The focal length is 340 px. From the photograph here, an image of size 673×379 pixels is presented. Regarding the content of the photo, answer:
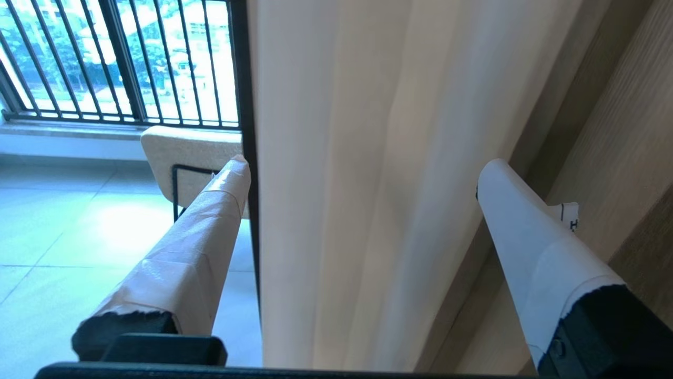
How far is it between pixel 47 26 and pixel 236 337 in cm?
192.9

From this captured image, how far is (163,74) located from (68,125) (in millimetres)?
702

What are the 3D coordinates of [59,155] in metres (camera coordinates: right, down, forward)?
(-1.787, -0.236, 2.147)

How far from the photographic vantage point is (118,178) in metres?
2.163

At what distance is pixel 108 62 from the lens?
76.30 inches

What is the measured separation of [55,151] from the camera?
2.131 metres

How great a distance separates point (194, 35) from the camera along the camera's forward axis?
1868mm

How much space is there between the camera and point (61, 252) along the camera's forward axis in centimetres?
168.8

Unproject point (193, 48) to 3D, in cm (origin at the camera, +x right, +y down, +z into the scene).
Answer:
(-82.1, -81.1, 191.1)

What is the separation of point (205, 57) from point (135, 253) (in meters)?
1.144

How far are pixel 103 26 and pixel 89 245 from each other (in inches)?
46.34

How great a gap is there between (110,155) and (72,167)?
26.1 centimetres

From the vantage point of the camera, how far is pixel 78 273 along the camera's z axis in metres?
1.601

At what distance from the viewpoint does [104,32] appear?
1.841 metres

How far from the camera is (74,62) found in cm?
192.9

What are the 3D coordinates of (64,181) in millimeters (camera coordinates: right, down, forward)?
(-1700, -63, 2082)

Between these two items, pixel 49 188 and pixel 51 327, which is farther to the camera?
pixel 49 188

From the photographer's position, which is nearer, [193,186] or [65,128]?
[193,186]

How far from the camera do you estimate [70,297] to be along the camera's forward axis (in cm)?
150.3

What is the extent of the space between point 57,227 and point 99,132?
2.025 ft
